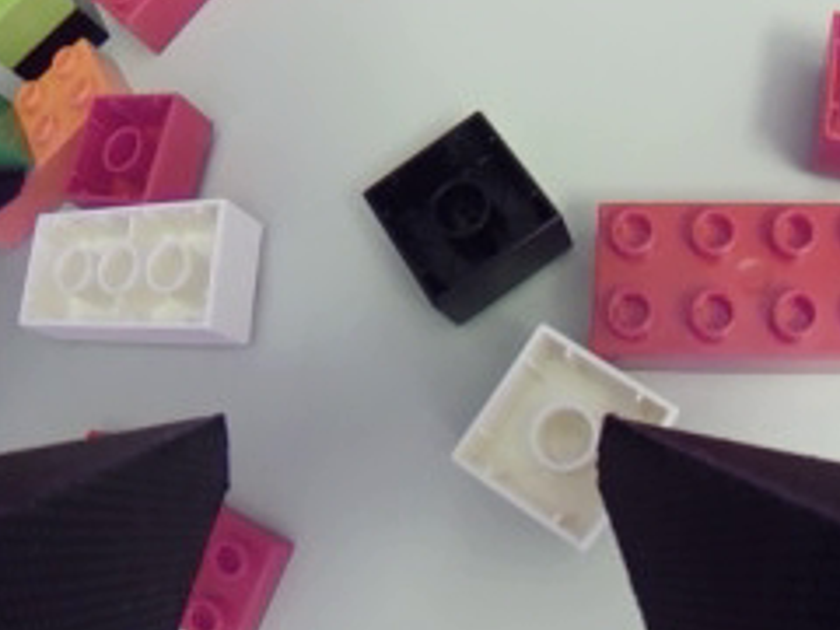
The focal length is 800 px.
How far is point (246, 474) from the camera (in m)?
0.183
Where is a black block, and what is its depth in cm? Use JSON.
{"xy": [467, 215], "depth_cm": 17.2}
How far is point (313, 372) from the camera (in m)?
0.186
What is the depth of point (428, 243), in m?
0.172
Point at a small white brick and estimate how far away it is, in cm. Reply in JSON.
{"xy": [148, 267], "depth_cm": 18.5}
